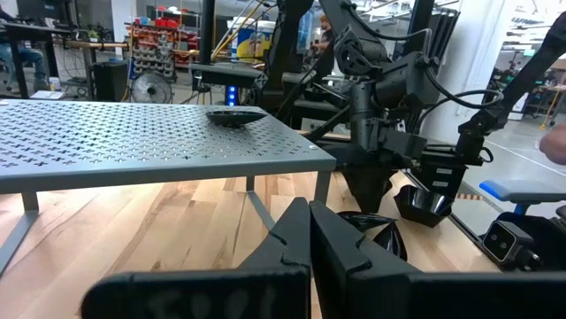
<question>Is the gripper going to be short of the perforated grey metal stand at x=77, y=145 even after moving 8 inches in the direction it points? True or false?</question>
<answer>False.</answer>
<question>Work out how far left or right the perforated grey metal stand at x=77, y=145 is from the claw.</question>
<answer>Left: 7.2 inches.</answer>
